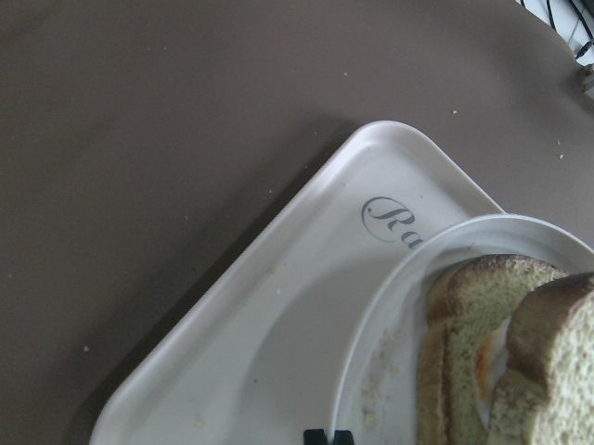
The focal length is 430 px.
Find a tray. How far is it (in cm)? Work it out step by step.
Pixel: (248, 371)
Edge pixels: (232, 265), (345, 369)
Span in the image = √((345 − 232)² + (369 − 265)²) = 154 px
Physical span ≈ 6.3 cm
Distance from the camera = focal length × physical span ÷ span in the image = 430 × 6.3 ÷ 154 = 17.6 cm
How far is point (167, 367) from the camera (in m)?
0.16
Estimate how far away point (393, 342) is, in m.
0.18
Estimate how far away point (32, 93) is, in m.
0.18
